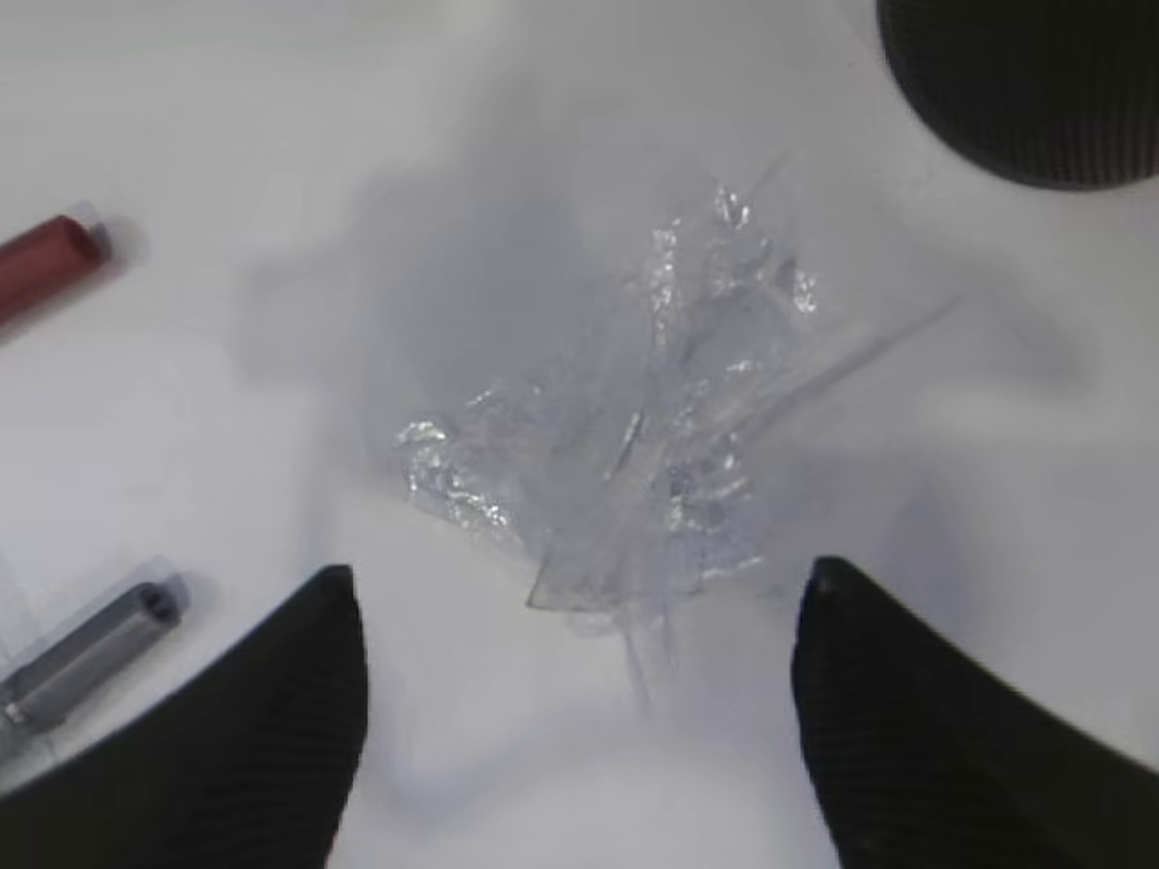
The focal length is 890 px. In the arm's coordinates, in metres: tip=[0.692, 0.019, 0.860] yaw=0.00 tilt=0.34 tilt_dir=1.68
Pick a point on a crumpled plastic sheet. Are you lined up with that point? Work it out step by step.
Crumpled plastic sheet: pixel (634, 453)
Where the gripper would land: (580, 498)
Error right in the picture ≈ 0.011 m
Error up in the picture ≈ 0.010 m
Picture right, in the arm's axes = (cos(yaw), sin(yaw)) = (cos(0.00), sin(0.00)) = (1.000, 0.000)
Picture up, in the arm's axes = (-sin(yaw), cos(yaw)) = (0.000, 1.000)
Move = error right * picture right + error up * picture up = 0.011 * (1.000, 0.000) + 0.010 * (0.000, 1.000) = (0.011, 0.010) m
Goal = tip + move = (0.692, 0.019) + (0.011, 0.010) = (0.703, 0.029) m
Distance to move = sqrt(0.011^2 + 0.010^2) = 0.015 m
Lined up (within 0.02 m)? 0.015 < 0.02, so yes
